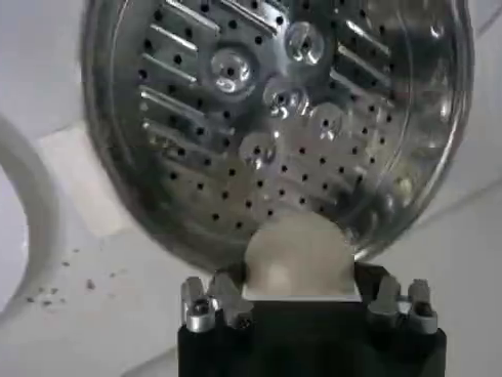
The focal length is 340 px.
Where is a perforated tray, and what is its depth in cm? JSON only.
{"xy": [281, 113], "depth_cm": 31.9}
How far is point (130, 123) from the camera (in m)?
0.270
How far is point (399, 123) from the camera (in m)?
0.338
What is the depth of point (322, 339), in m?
0.119
